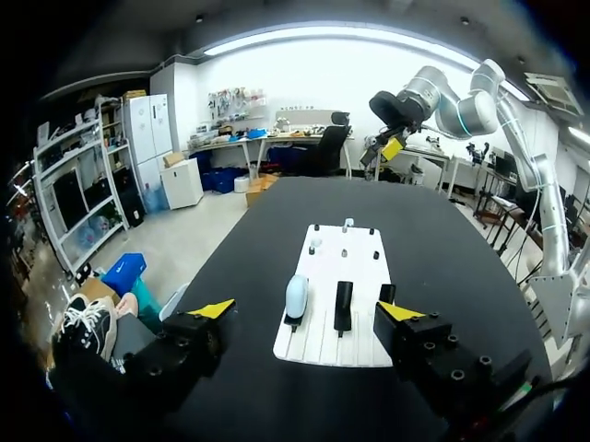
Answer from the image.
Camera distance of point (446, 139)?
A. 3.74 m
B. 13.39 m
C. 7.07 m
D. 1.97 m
D
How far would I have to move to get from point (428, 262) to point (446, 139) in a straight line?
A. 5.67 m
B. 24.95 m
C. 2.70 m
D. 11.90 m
C
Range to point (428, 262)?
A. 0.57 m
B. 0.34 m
B
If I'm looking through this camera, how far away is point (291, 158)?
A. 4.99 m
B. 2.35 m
B
